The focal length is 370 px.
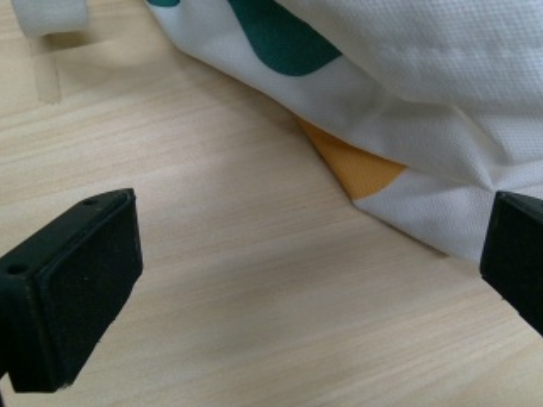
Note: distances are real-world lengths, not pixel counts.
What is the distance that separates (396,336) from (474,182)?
65 mm

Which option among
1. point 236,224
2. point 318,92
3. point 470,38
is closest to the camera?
point 470,38

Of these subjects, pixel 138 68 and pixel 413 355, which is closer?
pixel 413 355

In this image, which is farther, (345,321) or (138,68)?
(138,68)

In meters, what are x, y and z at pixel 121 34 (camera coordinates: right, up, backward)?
(-0.068, 0.076, -0.168)

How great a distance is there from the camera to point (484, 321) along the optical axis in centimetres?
13.9

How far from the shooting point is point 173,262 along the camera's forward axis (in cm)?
14.4

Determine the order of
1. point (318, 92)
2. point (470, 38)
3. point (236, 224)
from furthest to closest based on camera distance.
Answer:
point (236, 224) → point (318, 92) → point (470, 38)

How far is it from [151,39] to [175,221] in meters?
0.09

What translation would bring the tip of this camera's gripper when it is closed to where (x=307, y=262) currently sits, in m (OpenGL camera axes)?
(0.000, -0.021, -0.033)

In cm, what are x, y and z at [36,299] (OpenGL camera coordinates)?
(-3.8, -1.5, -6.0)

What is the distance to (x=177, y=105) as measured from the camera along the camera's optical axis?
0.16 metres

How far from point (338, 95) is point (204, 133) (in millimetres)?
62

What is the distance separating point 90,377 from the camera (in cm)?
13.3

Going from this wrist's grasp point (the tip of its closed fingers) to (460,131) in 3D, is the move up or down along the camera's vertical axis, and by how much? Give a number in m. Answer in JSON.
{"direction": "up", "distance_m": 0.022}

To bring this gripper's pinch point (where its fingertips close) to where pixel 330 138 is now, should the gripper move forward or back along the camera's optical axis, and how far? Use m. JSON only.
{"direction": "forward", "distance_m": 0.030}

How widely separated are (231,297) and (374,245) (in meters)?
0.06

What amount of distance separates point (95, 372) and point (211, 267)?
0.178 feet

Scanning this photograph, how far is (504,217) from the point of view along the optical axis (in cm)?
8.5

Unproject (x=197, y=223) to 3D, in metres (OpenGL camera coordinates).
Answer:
(-0.029, -0.008, -0.148)

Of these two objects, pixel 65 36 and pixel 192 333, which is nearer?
pixel 192 333

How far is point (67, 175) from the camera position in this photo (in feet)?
0.50

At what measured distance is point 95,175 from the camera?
0.15 m

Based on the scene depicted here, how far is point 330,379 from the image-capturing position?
134 millimetres

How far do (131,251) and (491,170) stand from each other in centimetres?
10.0

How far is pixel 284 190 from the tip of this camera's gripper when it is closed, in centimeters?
4.2

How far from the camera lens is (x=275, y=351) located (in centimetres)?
13.6
